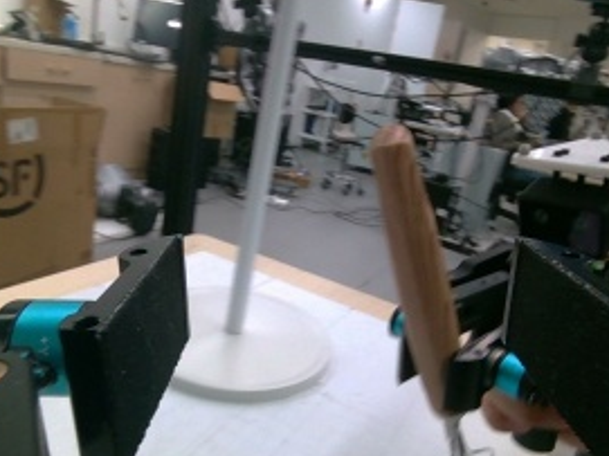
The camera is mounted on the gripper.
**Which has the larger depth value, the spot at pixel (300,281) or the spot at pixel (156,55)?**
the spot at pixel (156,55)

**If I'm looking through this camera, how far away is the spot at pixel (64,57)?**
approximately 276.1 centimetres

**What's the depth of the spot at pixel (470,297) in this frame?**
approximately 23.2 centimetres

